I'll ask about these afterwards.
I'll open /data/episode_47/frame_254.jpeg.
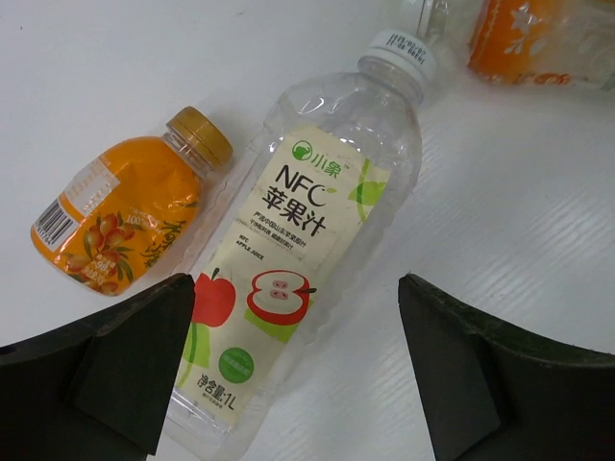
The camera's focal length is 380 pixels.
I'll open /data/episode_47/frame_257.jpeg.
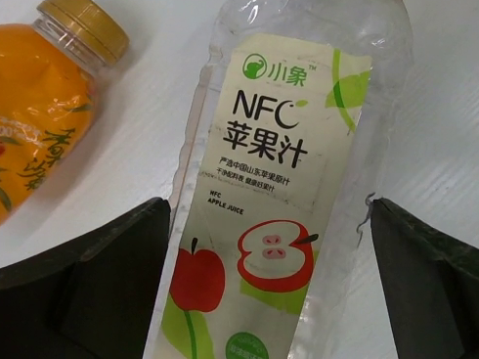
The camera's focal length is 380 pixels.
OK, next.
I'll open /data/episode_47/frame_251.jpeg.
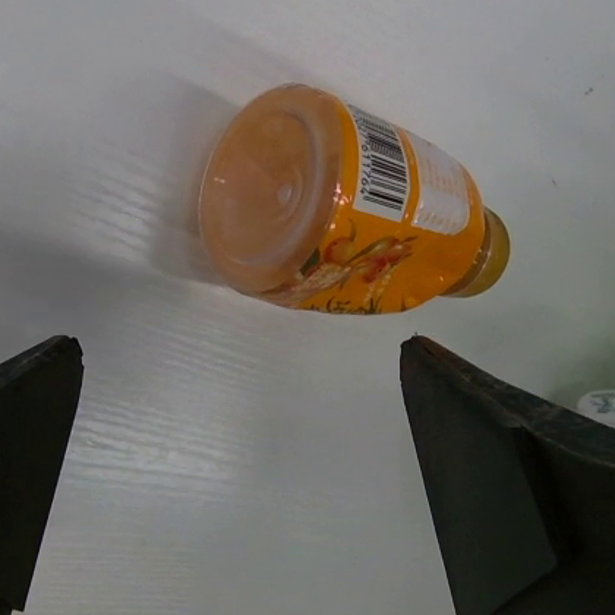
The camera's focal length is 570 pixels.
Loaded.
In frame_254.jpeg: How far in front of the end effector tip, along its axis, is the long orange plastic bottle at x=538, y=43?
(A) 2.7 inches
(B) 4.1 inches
B

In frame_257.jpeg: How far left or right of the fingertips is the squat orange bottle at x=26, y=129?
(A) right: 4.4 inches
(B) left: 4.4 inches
B

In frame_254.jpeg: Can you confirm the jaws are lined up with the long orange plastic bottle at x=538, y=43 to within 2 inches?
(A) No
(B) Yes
A

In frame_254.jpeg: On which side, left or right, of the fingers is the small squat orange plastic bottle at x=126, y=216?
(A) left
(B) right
A

